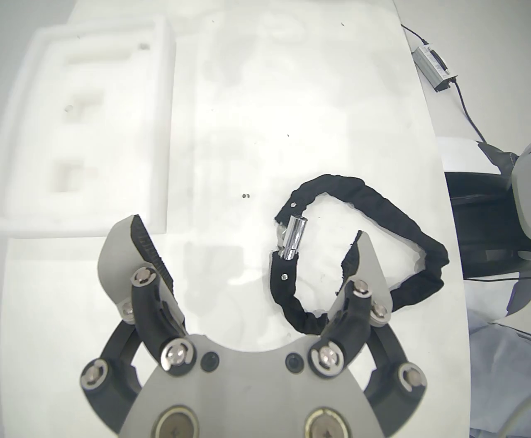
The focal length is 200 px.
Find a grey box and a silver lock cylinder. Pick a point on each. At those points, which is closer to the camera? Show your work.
Grey box: pixel (433, 69), depth: about 100.5 cm
Silver lock cylinder: pixel (293, 237), depth: about 21.0 cm
Depths: 21.0 < 100.5
Closer to the camera: silver lock cylinder
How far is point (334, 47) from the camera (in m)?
0.306
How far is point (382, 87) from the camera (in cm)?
29.6
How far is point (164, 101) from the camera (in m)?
0.252
